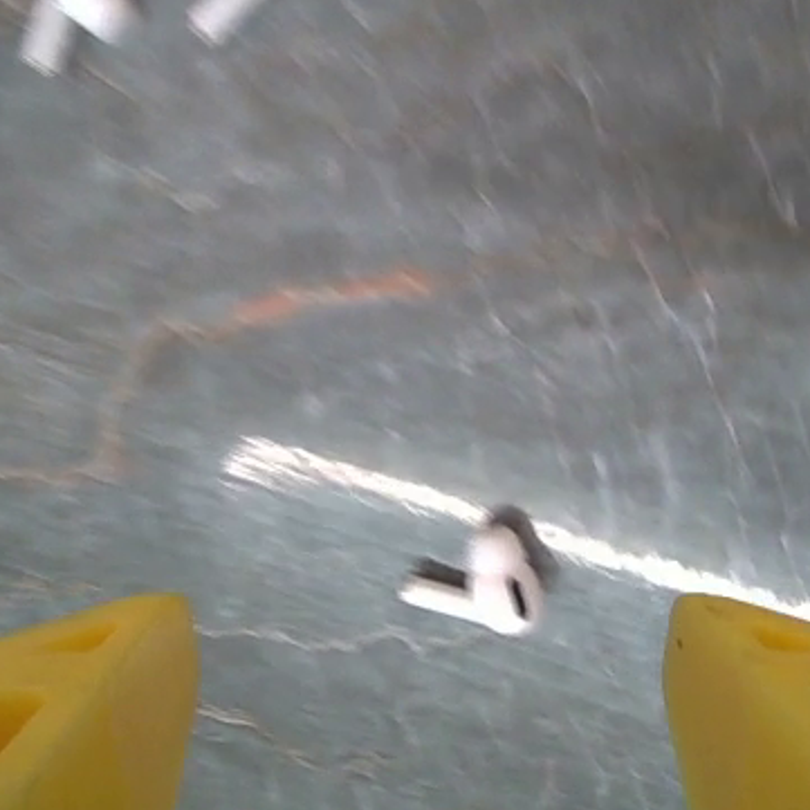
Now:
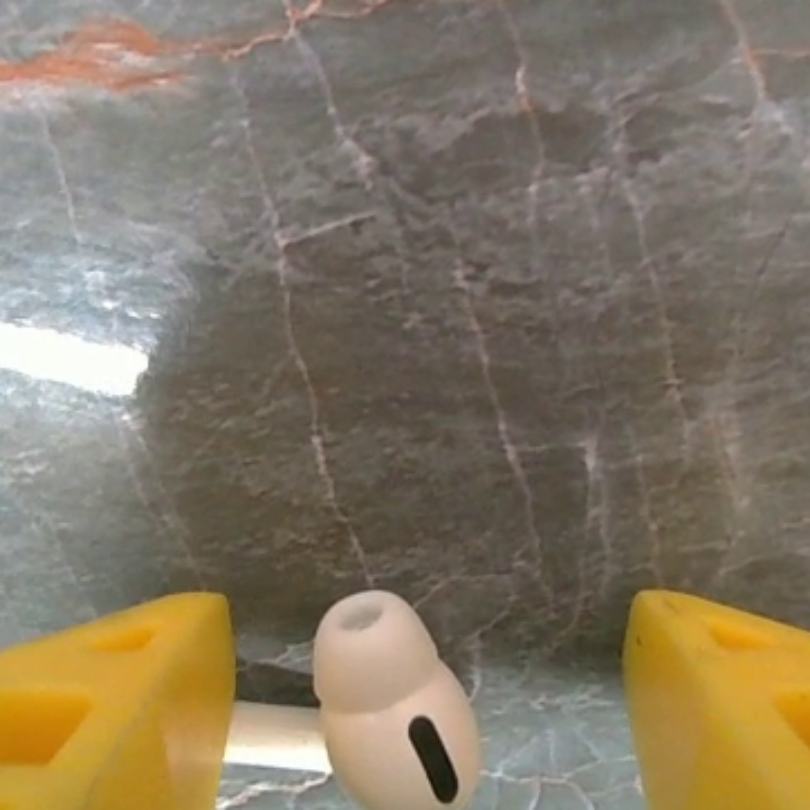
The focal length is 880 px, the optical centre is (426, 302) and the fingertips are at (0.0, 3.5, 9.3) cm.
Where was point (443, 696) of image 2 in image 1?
[526, 573]
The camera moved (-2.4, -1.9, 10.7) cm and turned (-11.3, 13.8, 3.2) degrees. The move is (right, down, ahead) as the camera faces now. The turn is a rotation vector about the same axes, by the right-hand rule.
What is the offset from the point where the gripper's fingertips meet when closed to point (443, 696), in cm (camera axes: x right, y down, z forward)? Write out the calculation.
Match in image 1: (526, 573)
Lens distortion: small
Without the rotation = (526, 573) rotated by (11.3, -13.8, -3.2) degrees = (322, 391)
Disparity in y = 391 - 696 = -305 px
Pixels from centre = 391 - 302 = 89 px
Depth = (focal length × move down - pixels from centre × move ahead) / disparity = (880 × (-1.9) - 89 × 10.7) / (-305) = (-1672 - 952.3) / (-305) = -2624.3 / (-305) = 8.6 cm
Right of the camera = (x - centre x) × depth / focal length = (443 - 426) × 8.6 / 880 = 0.2 cm
Down from the camera = (y - centre y) × depth / focal length = (696 - 302) × 8.6 / 880 = 3.9 cm
Offset = (right, down, depth) - fingertips = (0.2, 3.9, 8.6) - (0.0, 3.5, 9.3) = (0.2, 0.4, -0.7) cm
Between the fingers? yes
